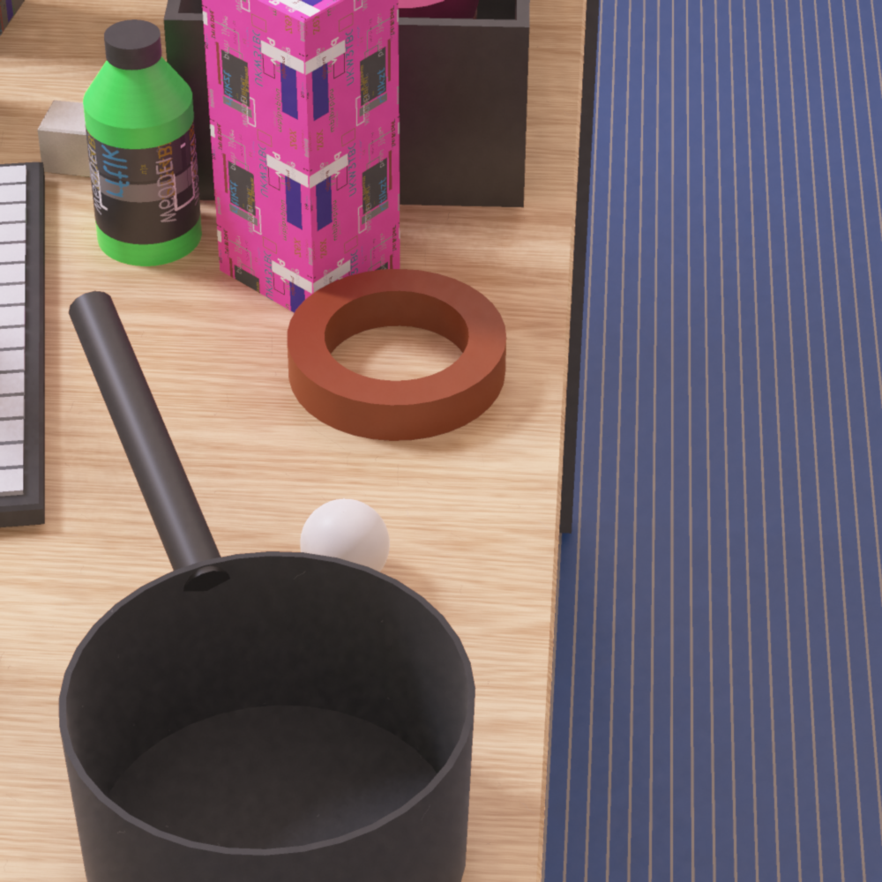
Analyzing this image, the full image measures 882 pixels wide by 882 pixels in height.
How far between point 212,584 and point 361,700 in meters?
0.09

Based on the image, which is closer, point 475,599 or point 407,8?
point 475,599

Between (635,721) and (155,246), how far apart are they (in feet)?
3.21

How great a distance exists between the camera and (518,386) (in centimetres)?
133.0

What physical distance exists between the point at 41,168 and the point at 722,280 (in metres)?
1.39

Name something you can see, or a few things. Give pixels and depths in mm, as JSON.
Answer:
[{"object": "block", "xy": [64, 139], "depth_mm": 1458}]

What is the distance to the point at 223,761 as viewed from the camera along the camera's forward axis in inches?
44.22

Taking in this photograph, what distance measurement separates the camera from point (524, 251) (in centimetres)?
142.0

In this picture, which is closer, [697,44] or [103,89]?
[103,89]

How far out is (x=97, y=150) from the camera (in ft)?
4.49

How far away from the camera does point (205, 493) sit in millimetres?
1265

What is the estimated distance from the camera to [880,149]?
2.93 metres

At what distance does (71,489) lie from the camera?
1.27 metres

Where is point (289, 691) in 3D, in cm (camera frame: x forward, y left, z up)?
(114.3, 6.9, -11.3)

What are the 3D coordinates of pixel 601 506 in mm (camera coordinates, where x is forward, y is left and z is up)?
(2463, -157, -64)

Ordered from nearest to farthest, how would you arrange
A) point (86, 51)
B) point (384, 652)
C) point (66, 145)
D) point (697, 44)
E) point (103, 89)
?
point (384, 652)
point (103, 89)
point (66, 145)
point (86, 51)
point (697, 44)

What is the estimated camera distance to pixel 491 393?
1313 mm

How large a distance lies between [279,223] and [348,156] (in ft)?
0.18
